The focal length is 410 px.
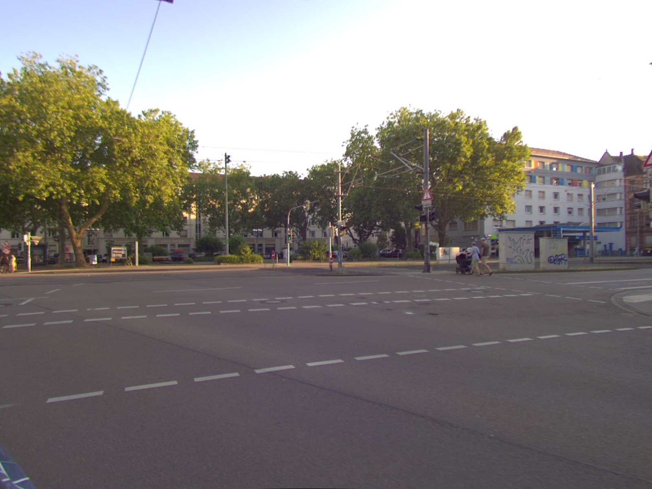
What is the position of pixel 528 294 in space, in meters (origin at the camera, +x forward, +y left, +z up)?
(13.34, -6.50, -1.57)

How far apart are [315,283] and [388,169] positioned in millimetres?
42064

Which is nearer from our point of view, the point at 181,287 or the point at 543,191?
the point at 181,287

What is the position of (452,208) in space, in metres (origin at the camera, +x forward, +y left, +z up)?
(58.45, -17.98, 5.06)

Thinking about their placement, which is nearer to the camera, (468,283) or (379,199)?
(468,283)

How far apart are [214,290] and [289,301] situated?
421 cm

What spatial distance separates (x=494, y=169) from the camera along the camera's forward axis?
50.0 m

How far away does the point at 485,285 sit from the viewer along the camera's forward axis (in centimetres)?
1648

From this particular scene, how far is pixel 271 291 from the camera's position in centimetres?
1412

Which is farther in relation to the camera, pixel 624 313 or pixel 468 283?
pixel 468 283

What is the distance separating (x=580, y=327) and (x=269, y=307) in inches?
263

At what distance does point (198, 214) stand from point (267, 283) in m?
62.2

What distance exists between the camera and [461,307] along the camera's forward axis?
416 inches

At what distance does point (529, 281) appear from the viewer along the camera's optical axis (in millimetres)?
18011

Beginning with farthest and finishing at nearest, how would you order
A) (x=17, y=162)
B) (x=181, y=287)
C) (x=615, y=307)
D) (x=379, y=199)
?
(x=379, y=199), (x=17, y=162), (x=181, y=287), (x=615, y=307)

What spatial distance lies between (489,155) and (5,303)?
5261cm

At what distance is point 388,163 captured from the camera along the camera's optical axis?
188ft

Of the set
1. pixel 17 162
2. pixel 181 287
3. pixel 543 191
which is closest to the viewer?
pixel 181 287

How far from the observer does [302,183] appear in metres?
77.2

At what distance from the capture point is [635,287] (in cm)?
1568

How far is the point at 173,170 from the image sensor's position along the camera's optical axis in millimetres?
43052

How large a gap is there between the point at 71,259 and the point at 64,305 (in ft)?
126

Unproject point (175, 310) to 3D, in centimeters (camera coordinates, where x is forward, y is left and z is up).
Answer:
(983, 369, -158)
